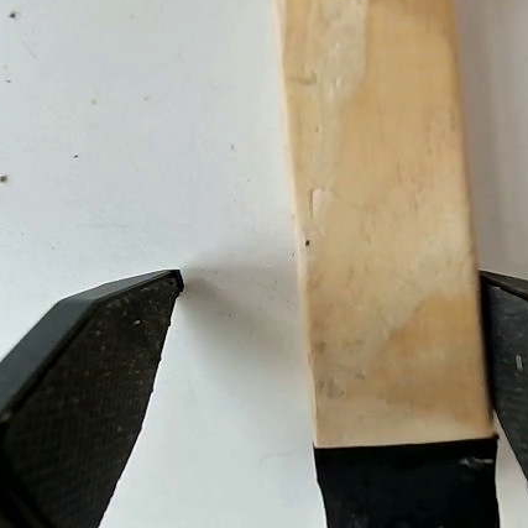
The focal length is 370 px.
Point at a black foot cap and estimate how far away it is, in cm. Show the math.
Location: (403, 484)
Edges: (320, 486), (494, 482)
Size in the image = √((494 - 320)² + (486 - 482)²) = 174 px
Real size ≈ 3.7 cm
Distance = focal length × real size / size in the image = 370 × 3.7 / 174 = 7.9 cm
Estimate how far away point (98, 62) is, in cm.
10.1
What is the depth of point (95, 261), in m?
0.103
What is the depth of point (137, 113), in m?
0.102
